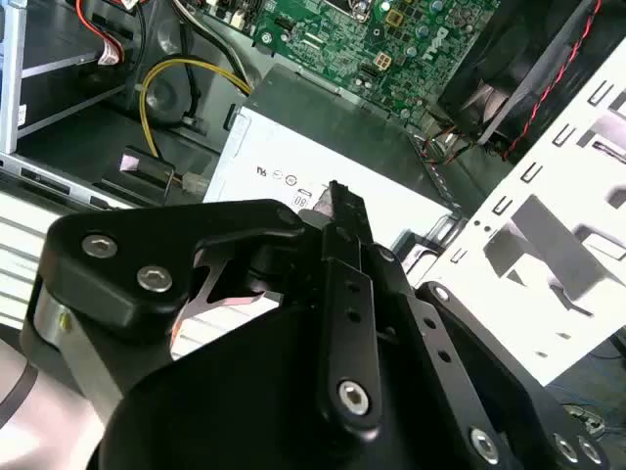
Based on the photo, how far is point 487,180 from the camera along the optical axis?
0.24 metres

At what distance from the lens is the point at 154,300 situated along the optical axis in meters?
0.07

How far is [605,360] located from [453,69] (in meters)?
1.91

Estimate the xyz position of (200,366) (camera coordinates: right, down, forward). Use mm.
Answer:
(-19, 23, 66)

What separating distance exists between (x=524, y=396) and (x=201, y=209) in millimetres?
88

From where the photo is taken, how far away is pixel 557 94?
184 mm

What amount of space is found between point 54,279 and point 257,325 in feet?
0.13

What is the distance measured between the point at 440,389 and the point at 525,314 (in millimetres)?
473

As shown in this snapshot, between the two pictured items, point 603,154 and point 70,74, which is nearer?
point 70,74

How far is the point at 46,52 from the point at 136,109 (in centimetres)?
11.6

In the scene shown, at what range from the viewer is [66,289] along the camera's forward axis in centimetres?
7.1

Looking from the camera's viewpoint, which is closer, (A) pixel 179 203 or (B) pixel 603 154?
(A) pixel 179 203

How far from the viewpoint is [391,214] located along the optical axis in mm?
228

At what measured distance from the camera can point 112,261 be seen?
7.3 centimetres

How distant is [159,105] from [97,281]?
32.3cm

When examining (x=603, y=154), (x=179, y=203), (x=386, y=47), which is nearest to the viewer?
(x=179, y=203)

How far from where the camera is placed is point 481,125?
0.680 feet

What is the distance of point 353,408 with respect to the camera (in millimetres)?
60

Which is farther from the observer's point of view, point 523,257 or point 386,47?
point 523,257

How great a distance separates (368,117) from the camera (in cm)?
33.0

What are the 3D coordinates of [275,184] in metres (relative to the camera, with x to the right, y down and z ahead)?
(-0.021, -0.027, 0.221)

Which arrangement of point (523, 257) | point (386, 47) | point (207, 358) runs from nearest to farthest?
point (207, 358) → point (386, 47) → point (523, 257)

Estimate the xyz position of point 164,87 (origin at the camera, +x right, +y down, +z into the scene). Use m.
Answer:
(-0.130, -0.129, 0.341)
